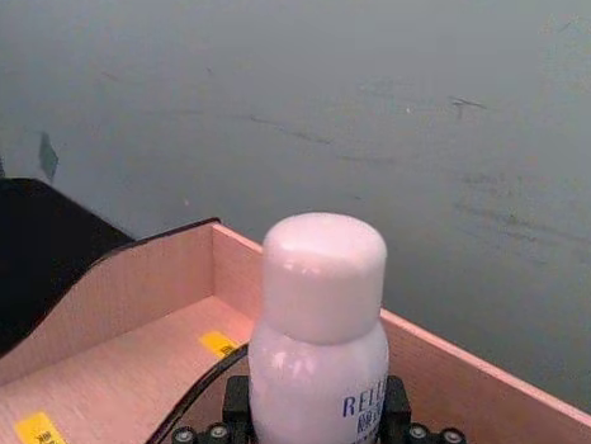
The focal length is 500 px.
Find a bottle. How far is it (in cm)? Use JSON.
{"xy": [317, 345], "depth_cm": 12.5}
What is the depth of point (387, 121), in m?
0.318
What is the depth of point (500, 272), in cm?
29.7
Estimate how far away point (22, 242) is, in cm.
58.1
